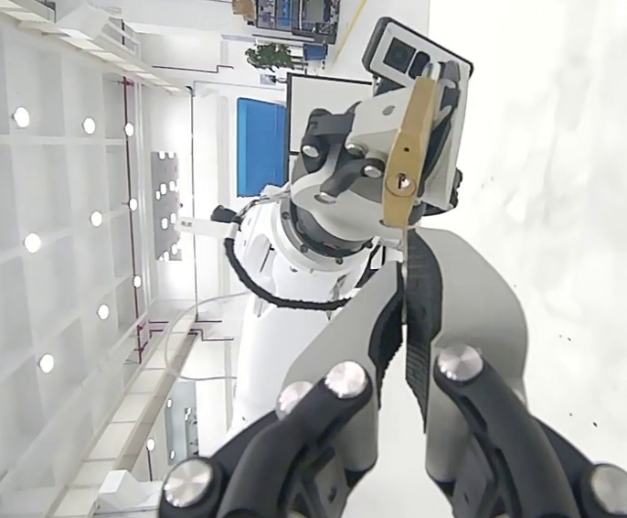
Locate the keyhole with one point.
column 401, row 181

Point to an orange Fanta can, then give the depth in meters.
I can't tell, because I don't see any orange Fanta can.

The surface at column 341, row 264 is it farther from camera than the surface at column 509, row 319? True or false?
true

